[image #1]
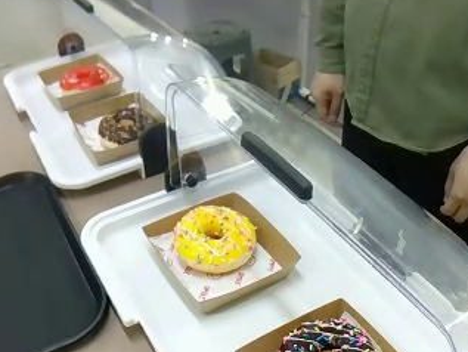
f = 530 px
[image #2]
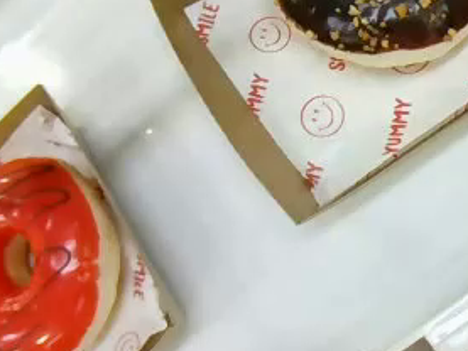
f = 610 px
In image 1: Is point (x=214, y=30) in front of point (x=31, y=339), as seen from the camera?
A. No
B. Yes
A.
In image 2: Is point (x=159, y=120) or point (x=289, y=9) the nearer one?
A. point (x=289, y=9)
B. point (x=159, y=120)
A.
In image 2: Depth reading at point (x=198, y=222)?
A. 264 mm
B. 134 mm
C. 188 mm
A.
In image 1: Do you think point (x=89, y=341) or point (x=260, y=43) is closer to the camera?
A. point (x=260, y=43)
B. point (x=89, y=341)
B.
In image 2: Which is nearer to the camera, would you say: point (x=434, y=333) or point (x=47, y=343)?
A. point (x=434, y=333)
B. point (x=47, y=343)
A.
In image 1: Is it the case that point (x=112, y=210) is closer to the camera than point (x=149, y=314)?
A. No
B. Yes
A.
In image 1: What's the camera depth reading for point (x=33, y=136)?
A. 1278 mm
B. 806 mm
B.
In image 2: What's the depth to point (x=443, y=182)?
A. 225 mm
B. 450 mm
A.
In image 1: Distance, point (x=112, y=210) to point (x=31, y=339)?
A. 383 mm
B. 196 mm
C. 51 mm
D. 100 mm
B.
